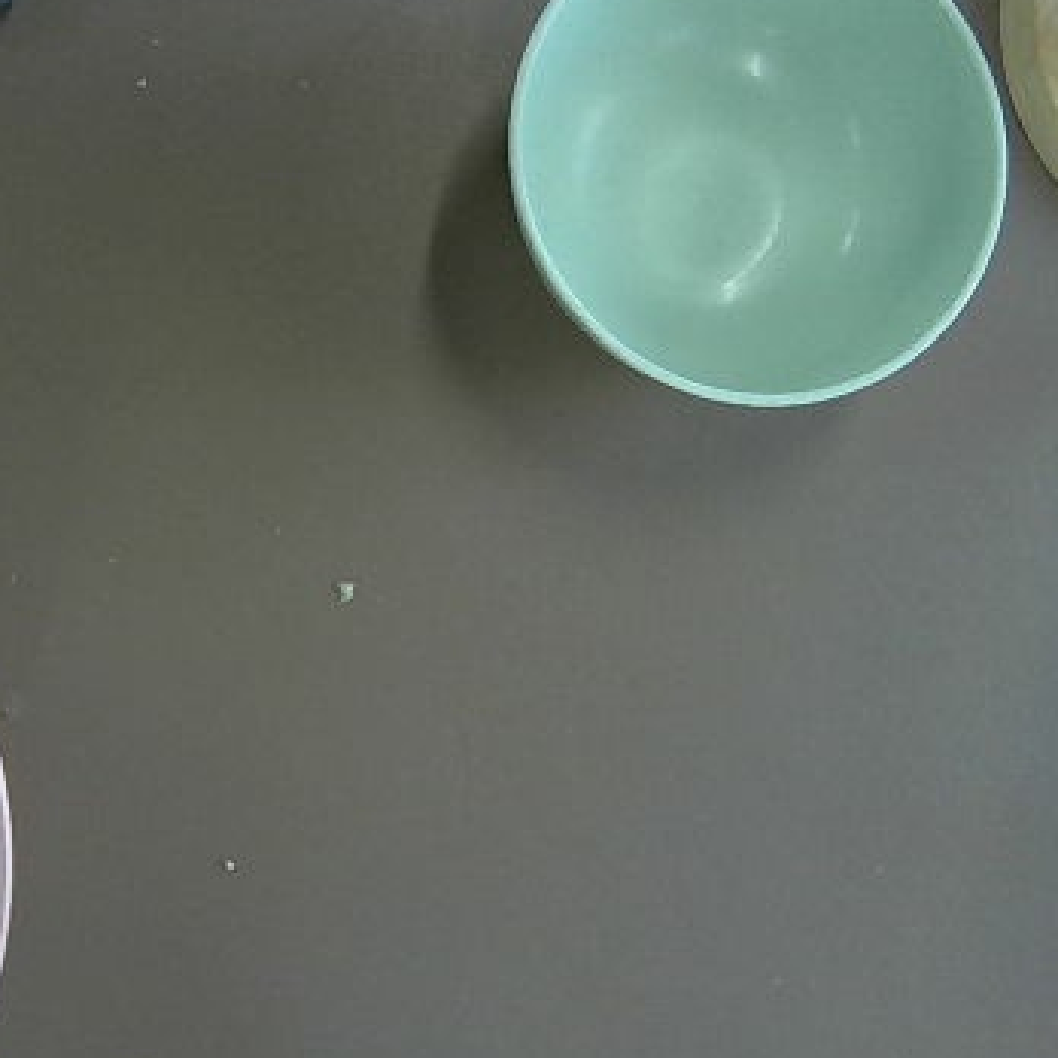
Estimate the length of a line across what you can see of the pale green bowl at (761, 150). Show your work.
Actual span ≈ 13.3 cm
Edge pixels: (512, 153), (1004, 153)
Span in pixels = 1004 − 512 = 492 px
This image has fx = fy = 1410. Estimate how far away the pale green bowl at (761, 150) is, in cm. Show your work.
Depth = focal length × actual span / span in pixels = 1410 × 13.3 / 492 = 38.1 cm
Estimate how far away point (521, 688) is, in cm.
40.6
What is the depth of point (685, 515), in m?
0.416
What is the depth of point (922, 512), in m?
0.425
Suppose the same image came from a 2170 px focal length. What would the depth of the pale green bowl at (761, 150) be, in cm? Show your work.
Depth = focal length × actual span / span in pixels = 2170 × 13.3 / 492 = 58.7 cm
